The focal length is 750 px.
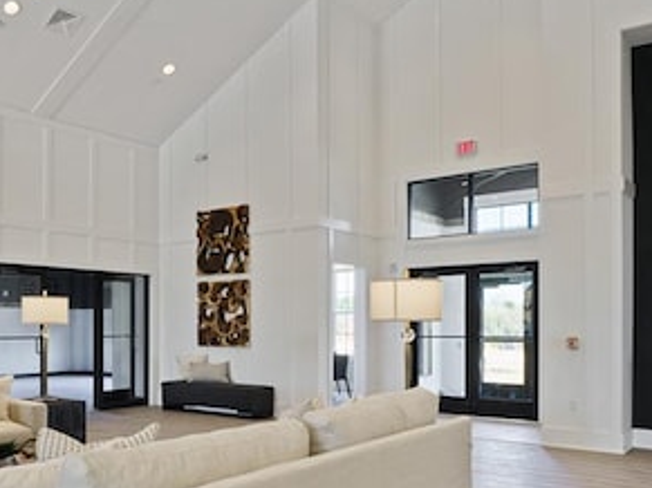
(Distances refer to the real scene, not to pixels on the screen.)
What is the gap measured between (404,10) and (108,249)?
207 inches

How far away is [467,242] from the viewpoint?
9974 millimetres

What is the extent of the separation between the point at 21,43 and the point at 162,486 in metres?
7.23

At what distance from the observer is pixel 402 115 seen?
34.8 feet

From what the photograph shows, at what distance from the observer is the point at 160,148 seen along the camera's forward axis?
11101mm

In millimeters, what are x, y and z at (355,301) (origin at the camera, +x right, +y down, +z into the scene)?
(361, 783, 10383)

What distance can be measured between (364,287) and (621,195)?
3677 mm

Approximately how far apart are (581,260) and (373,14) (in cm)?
473

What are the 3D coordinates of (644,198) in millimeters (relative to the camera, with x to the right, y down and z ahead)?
(3103, -447, 8058)

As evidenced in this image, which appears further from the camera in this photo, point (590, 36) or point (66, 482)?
point (590, 36)

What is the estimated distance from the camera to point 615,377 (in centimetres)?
757

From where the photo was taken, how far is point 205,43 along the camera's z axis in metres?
9.67

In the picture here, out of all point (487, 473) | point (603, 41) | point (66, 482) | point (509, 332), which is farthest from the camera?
point (509, 332)

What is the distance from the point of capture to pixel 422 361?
10.3m

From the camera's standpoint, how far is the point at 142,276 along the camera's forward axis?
1085 centimetres

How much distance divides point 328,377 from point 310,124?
324cm

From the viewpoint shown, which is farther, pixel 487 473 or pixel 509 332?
pixel 509 332

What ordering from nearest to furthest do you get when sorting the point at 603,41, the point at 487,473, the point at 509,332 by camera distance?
1. the point at 487,473
2. the point at 603,41
3. the point at 509,332

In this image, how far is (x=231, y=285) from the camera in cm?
1031

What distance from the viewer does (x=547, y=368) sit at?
26.2ft

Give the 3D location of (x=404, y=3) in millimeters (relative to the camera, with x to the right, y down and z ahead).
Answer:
(1020, -3285, 10637)

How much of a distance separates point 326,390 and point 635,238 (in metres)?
3.87

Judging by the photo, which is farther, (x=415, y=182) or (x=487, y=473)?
(x=415, y=182)
